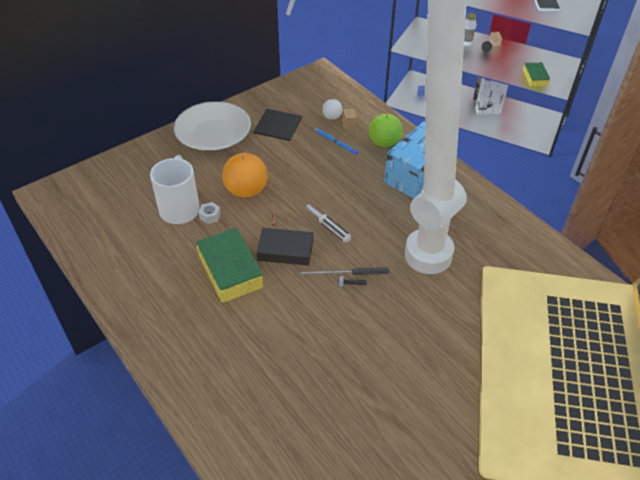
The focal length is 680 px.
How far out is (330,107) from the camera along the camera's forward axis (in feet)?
4.383

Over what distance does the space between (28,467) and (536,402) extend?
4.330 ft

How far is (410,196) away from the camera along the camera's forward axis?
121.9 centimetres

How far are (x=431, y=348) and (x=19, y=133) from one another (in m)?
0.939

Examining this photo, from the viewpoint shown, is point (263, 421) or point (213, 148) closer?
point (263, 421)

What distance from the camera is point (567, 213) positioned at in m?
2.292

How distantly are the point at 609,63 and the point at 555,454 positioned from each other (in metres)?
2.425

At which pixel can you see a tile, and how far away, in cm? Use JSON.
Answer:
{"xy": [277, 124], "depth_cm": 134.7}

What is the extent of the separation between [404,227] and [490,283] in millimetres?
181

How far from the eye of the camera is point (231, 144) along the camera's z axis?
127.8cm

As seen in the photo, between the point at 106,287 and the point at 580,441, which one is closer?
the point at 580,441

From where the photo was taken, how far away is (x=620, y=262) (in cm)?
214.1

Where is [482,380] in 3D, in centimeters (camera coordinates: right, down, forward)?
(22.9, 19.8, 96.0)

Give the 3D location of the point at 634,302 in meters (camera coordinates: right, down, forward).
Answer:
(0.487, 0.097, 1.052)

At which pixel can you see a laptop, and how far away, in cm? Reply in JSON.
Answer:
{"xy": [558, 377], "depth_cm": 96.3}

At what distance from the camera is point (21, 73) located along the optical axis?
1.306 metres

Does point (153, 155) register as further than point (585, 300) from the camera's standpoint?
Yes

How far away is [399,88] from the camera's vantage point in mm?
2743

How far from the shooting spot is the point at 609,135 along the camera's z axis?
1686mm
